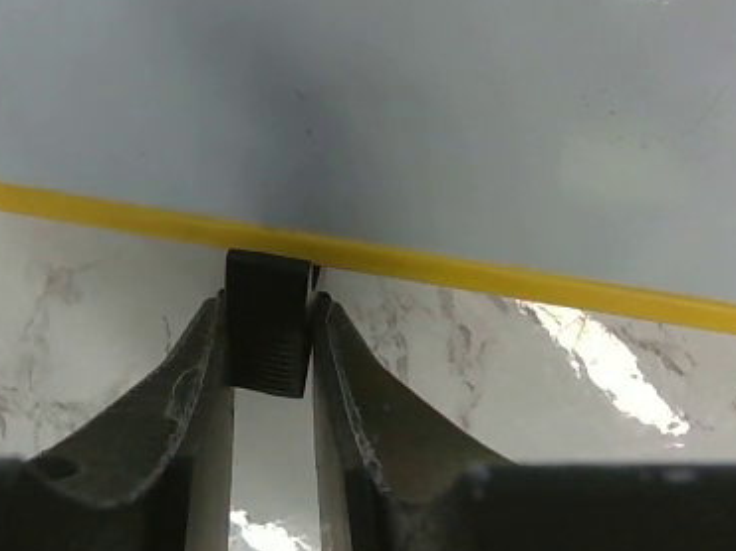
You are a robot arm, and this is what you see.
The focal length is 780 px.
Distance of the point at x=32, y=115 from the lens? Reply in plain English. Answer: Measured from the camera, the point at x=32, y=115 is 5.9 in away.
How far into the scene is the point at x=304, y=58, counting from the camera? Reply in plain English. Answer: The z-distance from the camera to the point at x=304, y=58 is 5.8 in.
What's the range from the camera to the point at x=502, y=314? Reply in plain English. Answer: The point at x=502, y=314 lies at roughly 6.1 in from the camera.
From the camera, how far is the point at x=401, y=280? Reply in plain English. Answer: The distance from the camera to the point at x=401, y=280 is 6.0 in.
